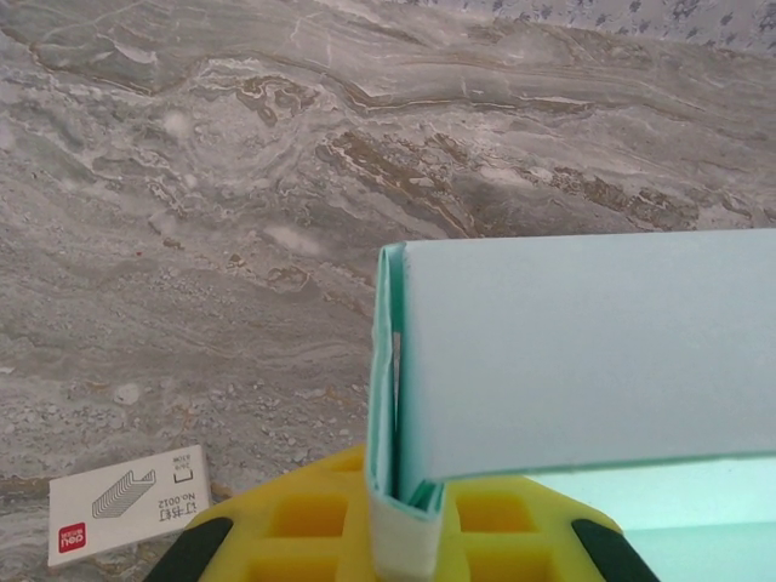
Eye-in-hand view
1. How wide must the gripper open to fit around the small white staple box?
Approx. 1.2 inches
